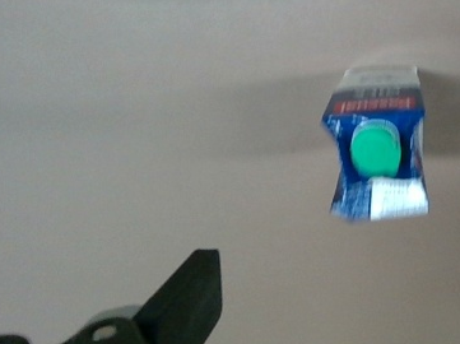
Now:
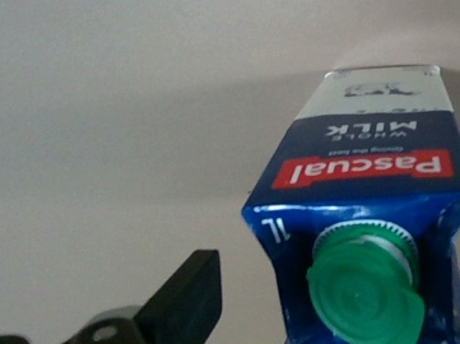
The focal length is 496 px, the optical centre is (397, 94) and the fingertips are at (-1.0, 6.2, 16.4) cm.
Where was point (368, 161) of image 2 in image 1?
[376, 103]
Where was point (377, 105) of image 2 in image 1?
[379, 82]
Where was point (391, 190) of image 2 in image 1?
[387, 112]
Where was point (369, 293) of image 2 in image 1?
[378, 149]
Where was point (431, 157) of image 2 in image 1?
[406, 100]
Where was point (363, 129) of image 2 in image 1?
[373, 92]
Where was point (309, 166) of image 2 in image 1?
[348, 103]
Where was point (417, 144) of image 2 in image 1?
[399, 96]
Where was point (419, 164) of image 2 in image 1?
[400, 102]
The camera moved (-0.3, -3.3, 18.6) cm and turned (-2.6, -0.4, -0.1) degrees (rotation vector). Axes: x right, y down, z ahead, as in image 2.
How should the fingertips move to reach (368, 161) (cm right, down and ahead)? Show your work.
Match in image 1: (376, 103)
Lens distortion: small
Corrected for the turn = (376, 103) rotated by (2.6, 0.4, 0.1) degrees = (379, 80)
Shift in y = 80 - 161 = -81 px
Pixels from centre = 80 - 94 = -14 px
Depth = (focal length · move down - pixels from centre · move ahead) / shift = (496 · (-3.3) - (-14) · 18.6) / (-81) = (-1636.8 - (-260.4)) / (-81) = -1376.4 / (-81) = 17.0 cm
Right of the camera = (x - centre x) · depth / focal length = (368 - 397) · 17.0 / 496 = -1.0 cm
Down from the camera = (y - centre y) · depth / focal length = (161 - 94) · 17.0 / 496 = 2.3 cm
From the fingertips = (right, down, depth) - fingertips = (-1.0, 2.3, 17.0) - (-1.0, 6.2, 16.4) = (0.0, -3.9, 0.6) cm
Would the fingertips close on that exact spot? no
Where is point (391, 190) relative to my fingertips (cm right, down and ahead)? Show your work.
Match in image 1: (387, 112)
Lens distortion: small
Corrected for the turn = (387, 112) rotated by (2.6, 0.4, 0.1) degrees = (390, 89)
Shift in y = 89 - 190 = -101 px
Pixels from centre = 89 - 94 = -5 px
Depth = (focal length · move down - pixels from centre · move ahead) / shift = (496 · (-3.3) - (-5) · 18.6) / (-101) = (-1636.8 - (-93)) / (-101) = -1543.8 / (-101) = 15.3 cm
Right of the camera = (x - centre x) · depth / focal length = (391 - 397) · 15.3 / 496 = -0.2 cm
Down from the camera = (y - centre y) · depth / focal length = (190 - 94) · 15.3 / 496 = 3.0 cm
From the fingertips = (right, down, depth) - fingertips = (-0.2, 3.0, 15.3) - (-1.0, 6.2, 16.4) = (0.8, -3.2, -1.1) cm
Would the fingertips close on that exact spot? no
